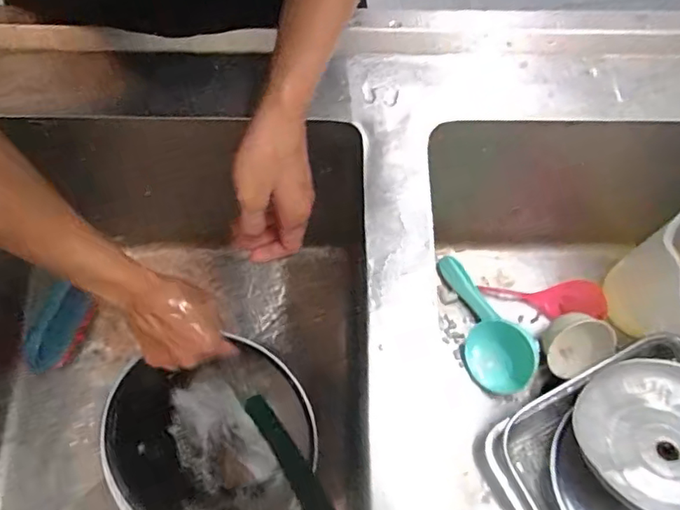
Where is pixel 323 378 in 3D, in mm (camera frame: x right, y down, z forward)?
(-21, 166, 729)

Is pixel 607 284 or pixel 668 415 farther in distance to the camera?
pixel 607 284

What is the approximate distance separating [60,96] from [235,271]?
309 mm

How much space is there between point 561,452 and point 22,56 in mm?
736

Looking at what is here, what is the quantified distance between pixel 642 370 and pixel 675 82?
14.03 inches

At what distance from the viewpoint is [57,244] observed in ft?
1.56

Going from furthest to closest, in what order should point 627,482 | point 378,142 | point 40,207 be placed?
point 627,482 → point 378,142 → point 40,207

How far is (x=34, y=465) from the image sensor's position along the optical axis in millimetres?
684

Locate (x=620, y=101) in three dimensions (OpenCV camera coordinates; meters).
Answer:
(0.274, -0.149, 0.549)

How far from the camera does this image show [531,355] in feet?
2.27

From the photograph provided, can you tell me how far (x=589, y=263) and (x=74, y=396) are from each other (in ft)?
2.40

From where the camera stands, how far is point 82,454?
69.9 cm

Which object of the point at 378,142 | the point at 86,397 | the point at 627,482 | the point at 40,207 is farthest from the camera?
the point at 86,397

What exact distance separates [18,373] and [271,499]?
36.7cm

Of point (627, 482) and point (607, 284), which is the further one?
point (607, 284)

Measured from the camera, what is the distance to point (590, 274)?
0.79 metres

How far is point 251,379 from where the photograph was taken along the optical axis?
563 millimetres

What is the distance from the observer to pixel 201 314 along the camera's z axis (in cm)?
55.7

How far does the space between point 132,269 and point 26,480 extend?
1.190 feet

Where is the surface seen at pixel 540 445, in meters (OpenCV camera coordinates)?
(0.257, 0.244, 0.687)

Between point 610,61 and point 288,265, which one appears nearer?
point 610,61

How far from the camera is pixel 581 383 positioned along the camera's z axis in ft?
2.30

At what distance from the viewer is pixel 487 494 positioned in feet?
2.26
